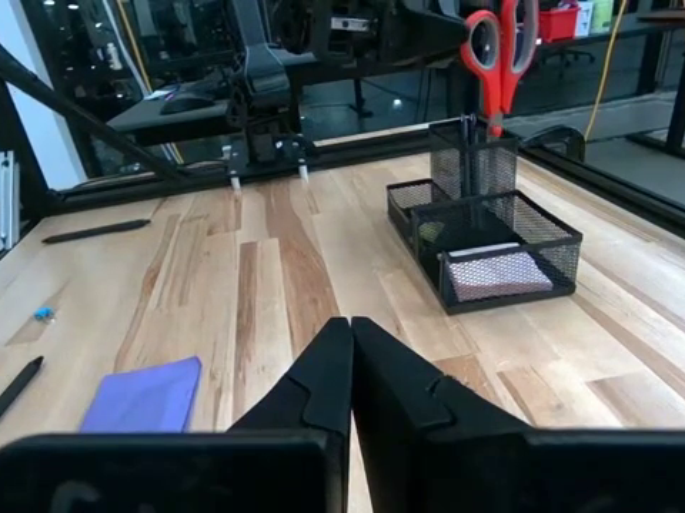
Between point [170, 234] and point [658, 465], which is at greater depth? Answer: Point [170, 234]
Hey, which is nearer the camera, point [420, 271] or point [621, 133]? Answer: Point [420, 271]
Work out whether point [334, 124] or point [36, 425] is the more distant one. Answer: Point [334, 124]
